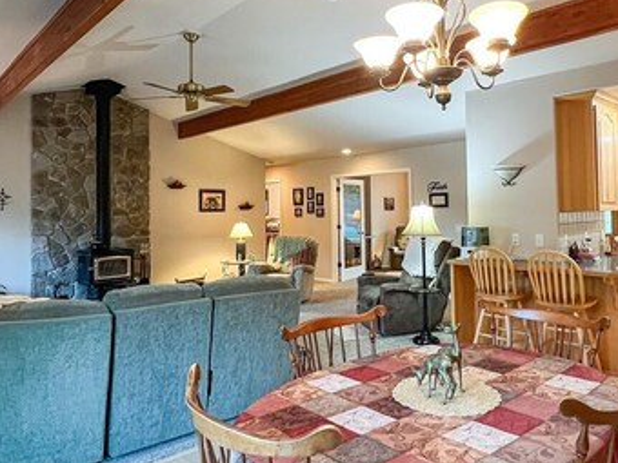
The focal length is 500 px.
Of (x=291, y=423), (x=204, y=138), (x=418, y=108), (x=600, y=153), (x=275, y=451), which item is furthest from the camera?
(x=204, y=138)

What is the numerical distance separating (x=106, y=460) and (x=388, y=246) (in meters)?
8.06

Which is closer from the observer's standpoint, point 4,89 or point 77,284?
point 4,89

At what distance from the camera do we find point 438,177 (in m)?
8.09

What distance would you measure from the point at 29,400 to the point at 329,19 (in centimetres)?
332

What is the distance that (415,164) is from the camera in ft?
27.6

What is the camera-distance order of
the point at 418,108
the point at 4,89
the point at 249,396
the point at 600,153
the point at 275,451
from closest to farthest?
the point at 275,451 → the point at 249,396 → the point at 600,153 → the point at 4,89 → the point at 418,108

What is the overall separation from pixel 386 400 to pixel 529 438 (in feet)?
1.52

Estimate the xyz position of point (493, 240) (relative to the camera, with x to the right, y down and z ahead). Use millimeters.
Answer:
(1765, 87, 4661)

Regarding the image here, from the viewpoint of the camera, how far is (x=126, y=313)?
9.10 feet

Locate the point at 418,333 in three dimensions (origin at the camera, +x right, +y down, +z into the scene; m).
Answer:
(1.25, 1.14, 5.55)

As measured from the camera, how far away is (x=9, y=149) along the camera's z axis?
6.73 m

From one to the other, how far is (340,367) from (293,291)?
151 cm

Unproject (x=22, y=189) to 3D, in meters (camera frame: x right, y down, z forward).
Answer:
(-3.75, -0.55, 6.82)

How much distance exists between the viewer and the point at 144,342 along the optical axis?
283 centimetres

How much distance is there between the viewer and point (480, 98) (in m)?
4.69

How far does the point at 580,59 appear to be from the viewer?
12.8 ft

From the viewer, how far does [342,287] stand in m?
8.84

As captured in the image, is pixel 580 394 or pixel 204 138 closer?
pixel 580 394

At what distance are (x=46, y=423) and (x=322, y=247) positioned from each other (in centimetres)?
745

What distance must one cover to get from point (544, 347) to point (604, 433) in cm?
111

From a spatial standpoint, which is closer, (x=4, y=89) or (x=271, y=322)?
(x=271, y=322)

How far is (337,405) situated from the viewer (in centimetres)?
160
